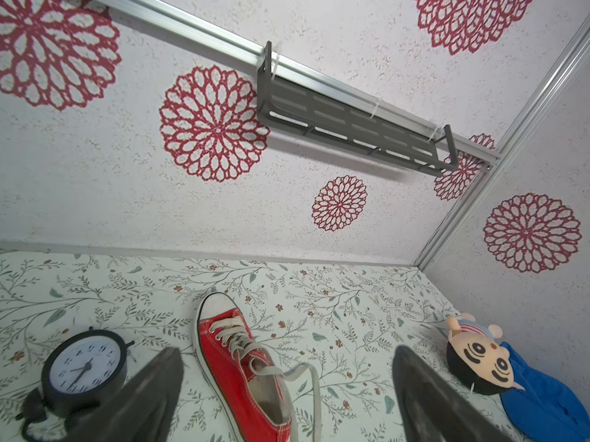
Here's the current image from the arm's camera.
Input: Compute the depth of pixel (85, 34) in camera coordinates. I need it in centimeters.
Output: 34.1
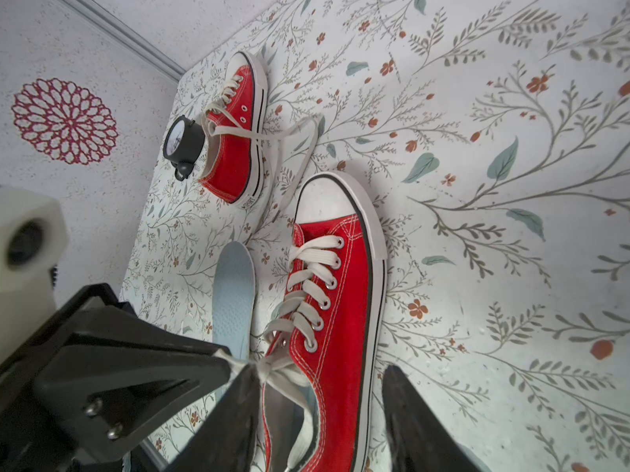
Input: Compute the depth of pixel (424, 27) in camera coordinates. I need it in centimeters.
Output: 26.7
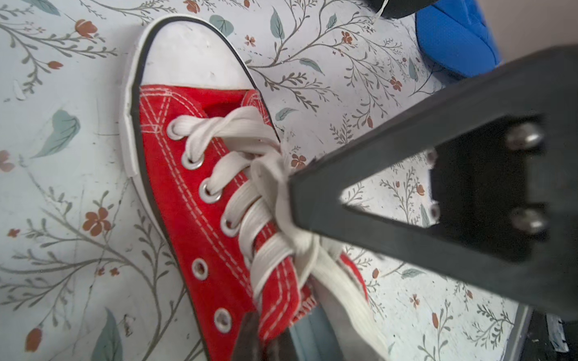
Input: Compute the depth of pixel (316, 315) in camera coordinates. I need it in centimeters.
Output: 8.8
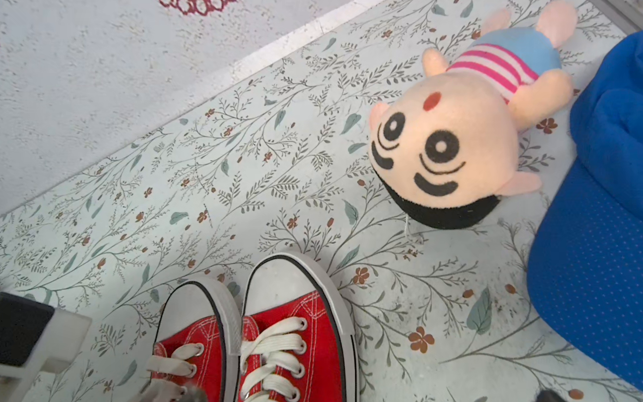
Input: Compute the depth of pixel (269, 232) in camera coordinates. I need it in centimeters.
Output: 38.2
